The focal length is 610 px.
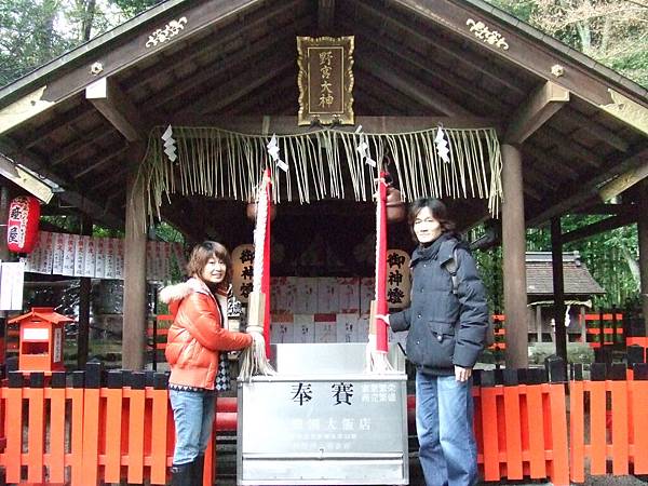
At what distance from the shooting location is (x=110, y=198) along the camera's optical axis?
26.2 feet

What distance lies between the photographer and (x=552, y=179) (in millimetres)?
7719

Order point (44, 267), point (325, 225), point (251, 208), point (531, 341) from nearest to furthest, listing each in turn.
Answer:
point (251, 208) → point (44, 267) → point (325, 225) → point (531, 341)

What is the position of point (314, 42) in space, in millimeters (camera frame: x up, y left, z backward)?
(1805, 83, -5512)

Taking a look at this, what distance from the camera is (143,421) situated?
4.75 metres

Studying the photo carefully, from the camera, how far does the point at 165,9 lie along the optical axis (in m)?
4.65

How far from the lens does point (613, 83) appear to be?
16.0 ft

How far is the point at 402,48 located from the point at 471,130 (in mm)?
980

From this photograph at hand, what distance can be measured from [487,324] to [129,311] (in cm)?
301

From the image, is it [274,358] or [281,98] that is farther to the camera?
[281,98]

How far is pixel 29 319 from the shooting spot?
211 inches

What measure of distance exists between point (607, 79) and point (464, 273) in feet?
7.01

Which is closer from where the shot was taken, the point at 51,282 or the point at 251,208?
the point at 251,208

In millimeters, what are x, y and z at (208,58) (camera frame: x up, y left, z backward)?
(1613, 1007, -5359)

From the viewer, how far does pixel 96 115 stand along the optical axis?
5383mm

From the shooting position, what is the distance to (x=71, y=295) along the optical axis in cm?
1731

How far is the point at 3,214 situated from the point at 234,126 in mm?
2458

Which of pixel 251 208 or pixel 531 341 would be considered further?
pixel 531 341

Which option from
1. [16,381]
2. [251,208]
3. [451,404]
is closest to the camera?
[451,404]

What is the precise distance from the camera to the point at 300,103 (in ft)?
18.2

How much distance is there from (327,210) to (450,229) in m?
5.17

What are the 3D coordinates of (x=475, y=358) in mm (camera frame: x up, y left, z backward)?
(-739, -976, -3934)

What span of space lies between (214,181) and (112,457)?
97.4 inches
